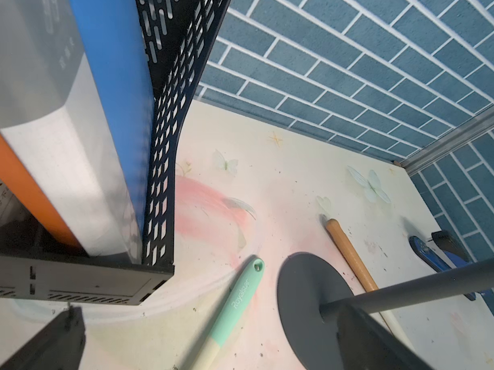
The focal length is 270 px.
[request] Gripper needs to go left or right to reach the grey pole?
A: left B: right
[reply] B
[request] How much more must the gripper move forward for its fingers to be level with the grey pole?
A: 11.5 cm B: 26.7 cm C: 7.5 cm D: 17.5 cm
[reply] A
